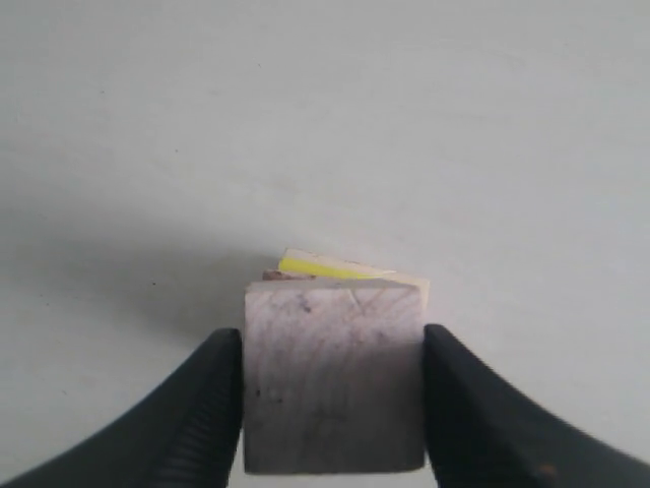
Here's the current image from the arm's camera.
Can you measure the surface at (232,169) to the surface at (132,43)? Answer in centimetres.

13.1

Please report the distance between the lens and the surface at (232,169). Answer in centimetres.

36.8

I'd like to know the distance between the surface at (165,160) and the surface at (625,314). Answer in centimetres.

33.4

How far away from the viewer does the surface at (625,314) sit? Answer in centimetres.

32.7

